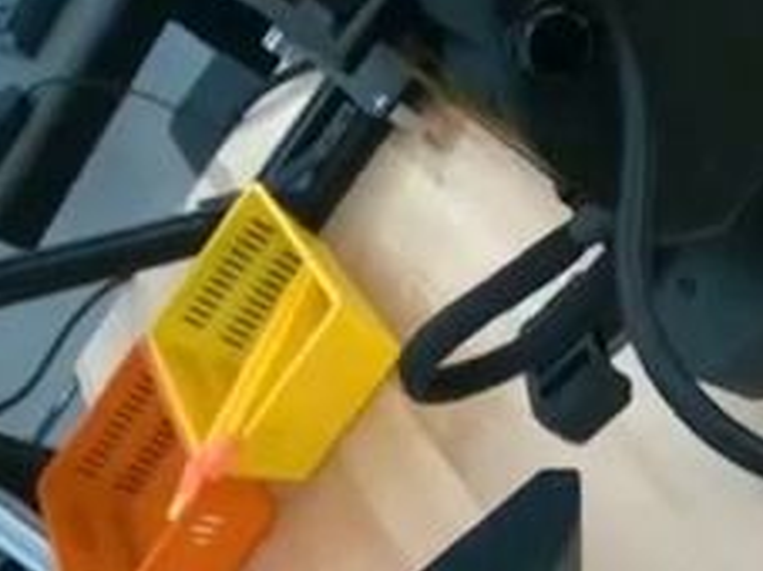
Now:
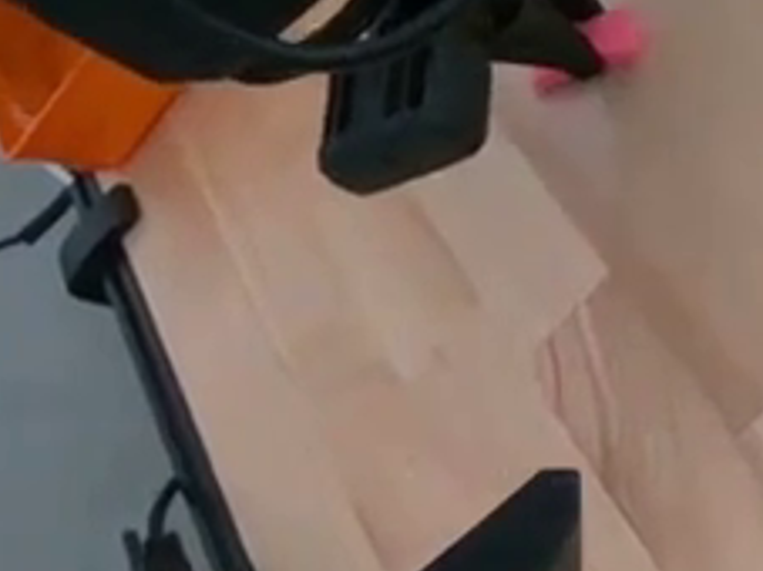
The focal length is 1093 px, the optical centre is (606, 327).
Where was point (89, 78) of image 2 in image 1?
[166, 557]
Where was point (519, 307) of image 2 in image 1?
out of view
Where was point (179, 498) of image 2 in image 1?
out of view
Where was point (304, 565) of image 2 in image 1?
out of view
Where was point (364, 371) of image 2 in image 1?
out of view
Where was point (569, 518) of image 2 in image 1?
on the gripper
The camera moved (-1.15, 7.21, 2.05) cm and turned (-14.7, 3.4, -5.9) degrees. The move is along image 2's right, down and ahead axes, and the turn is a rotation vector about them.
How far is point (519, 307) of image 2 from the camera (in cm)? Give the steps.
Same point in image 1: out of view, so can't triangulate
Estimated depth ≈ 39.9 cm
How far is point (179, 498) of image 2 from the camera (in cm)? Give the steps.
Same point in image 1: out of view, so can't triangulate
Estimated depth ≈ 48.4 cm
